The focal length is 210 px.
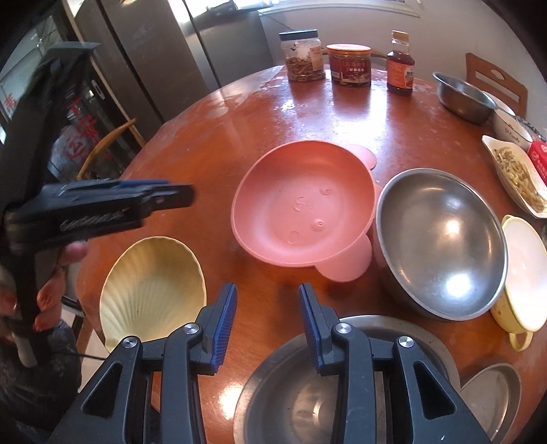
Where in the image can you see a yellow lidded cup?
(523, 276)

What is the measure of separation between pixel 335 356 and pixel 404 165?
24.3cm

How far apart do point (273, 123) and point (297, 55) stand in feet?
0.774

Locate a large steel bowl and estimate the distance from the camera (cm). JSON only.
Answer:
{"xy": [440, 239], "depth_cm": 13.0}

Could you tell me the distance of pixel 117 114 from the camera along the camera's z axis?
112.6 centimetres

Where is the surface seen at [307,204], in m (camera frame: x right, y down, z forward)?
(0.039, -0.030, 0.214)

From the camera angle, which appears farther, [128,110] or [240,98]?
[128,110]

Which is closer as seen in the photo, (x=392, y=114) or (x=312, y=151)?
(x=312, y=151)

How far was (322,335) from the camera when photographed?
75mm

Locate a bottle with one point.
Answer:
(399, 64)

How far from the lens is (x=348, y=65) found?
0.315 meters

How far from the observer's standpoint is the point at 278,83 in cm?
43.3

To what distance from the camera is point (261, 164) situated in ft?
0.744

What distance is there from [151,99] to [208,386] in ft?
4.421

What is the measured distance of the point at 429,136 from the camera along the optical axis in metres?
0.234

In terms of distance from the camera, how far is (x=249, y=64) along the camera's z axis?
2.862ft

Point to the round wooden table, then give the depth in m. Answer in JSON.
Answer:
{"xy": [259, 115], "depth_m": 0.346}

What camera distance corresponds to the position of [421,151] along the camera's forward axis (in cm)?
22.1

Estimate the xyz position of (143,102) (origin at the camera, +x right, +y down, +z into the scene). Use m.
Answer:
(-0.787, -0.812, 0.943)

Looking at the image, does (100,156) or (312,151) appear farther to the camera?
(100,156)

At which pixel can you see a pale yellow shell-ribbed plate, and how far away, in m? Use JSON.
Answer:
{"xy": [154, 293], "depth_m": 0.194}

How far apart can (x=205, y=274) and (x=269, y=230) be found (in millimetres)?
78
